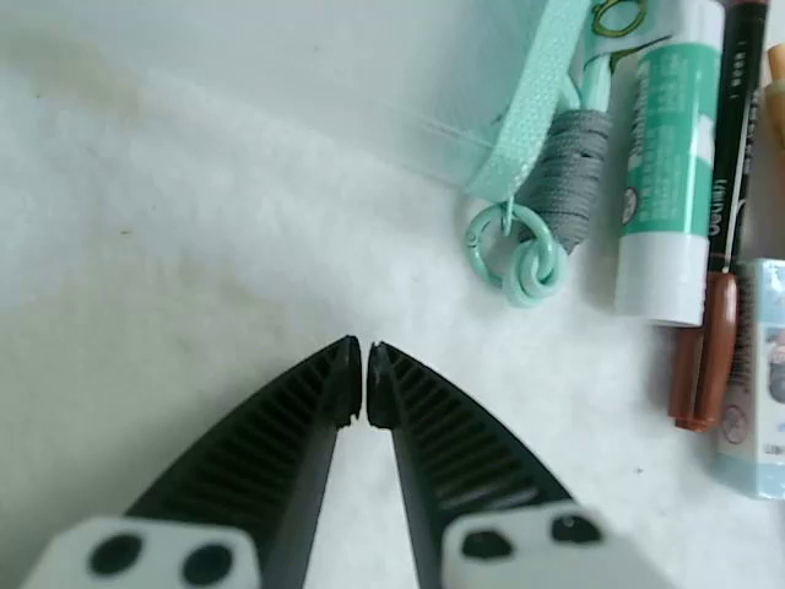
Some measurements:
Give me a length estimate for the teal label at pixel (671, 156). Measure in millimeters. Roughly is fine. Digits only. 46
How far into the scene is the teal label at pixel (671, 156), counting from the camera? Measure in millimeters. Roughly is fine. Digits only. 136
